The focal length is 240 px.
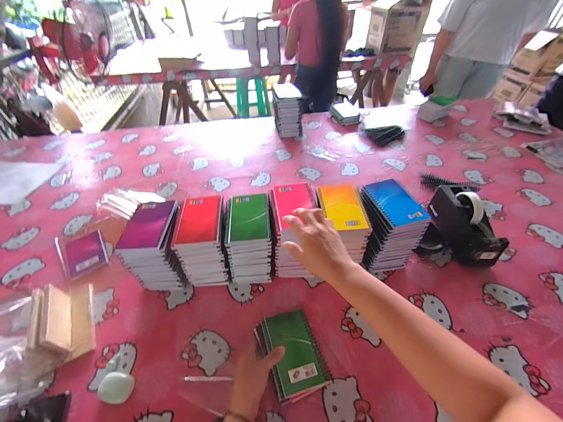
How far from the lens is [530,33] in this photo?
142.8cm

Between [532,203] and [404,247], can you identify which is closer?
[404,247]

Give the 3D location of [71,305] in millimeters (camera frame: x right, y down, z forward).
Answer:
(-463, 207, 528)

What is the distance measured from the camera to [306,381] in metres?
0.405

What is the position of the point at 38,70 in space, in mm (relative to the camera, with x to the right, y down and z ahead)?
(-1314, -761, 1300)

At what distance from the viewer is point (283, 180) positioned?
826 mm

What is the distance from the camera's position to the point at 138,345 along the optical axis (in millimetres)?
471

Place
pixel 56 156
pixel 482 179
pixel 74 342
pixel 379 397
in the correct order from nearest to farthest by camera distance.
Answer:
1. pixel 379 397
2. pixel 74 342
3. pixel 482 179
4. pixel 56 156

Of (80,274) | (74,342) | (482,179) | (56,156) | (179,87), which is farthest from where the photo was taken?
(179,87)

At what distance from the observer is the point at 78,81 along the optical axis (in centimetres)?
158.4

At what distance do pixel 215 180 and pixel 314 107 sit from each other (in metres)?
1.308

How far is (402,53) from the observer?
1.876m

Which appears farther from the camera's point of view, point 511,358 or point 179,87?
point 179,87

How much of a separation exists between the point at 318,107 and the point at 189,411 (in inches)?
73.61

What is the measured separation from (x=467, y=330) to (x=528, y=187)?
0.595 metres

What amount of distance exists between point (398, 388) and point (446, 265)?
30.9 centimetres

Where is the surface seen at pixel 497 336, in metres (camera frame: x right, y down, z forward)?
(0.423, 0.245, 0.471)

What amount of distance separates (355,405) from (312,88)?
5.955 feet

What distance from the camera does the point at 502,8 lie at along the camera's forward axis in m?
1.370

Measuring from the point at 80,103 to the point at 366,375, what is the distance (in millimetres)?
2161

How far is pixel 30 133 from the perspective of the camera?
1201 mm

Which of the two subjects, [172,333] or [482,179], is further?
[482,179]

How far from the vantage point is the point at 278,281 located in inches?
22.27
